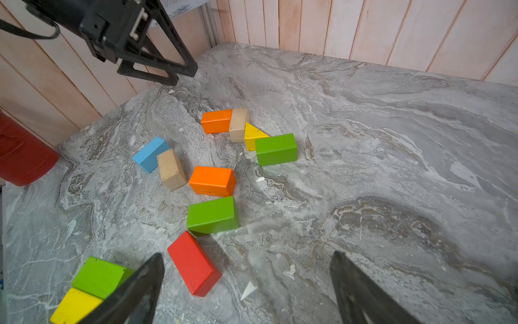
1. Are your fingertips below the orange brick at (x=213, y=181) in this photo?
yes
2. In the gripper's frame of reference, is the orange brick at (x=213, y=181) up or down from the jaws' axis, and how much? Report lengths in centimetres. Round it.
down 5
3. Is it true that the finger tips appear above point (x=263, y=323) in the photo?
yes
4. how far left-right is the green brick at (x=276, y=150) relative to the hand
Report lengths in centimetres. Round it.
right 4
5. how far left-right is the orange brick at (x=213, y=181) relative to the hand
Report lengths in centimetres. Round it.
left 5
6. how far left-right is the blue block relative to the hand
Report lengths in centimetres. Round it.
left 16
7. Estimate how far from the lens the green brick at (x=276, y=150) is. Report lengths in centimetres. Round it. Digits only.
27
